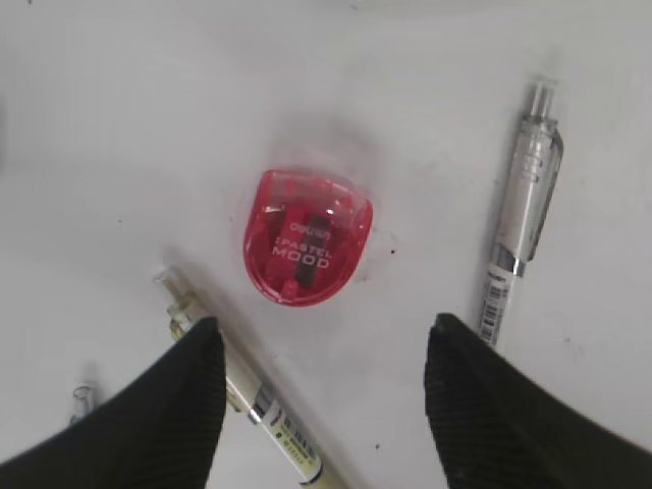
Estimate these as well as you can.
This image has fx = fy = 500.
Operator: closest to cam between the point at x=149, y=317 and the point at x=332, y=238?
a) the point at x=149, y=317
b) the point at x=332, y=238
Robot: b)
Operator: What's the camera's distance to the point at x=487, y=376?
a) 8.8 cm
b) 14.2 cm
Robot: a)
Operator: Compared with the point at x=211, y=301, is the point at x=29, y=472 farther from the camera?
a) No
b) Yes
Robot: a)
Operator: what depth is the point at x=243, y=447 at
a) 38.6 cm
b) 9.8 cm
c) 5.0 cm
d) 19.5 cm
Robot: d)
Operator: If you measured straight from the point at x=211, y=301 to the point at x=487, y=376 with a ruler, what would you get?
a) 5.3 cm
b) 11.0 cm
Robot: b)
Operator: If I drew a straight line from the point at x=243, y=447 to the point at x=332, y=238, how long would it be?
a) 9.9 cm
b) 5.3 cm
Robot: a)
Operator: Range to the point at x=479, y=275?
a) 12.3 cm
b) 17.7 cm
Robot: b)
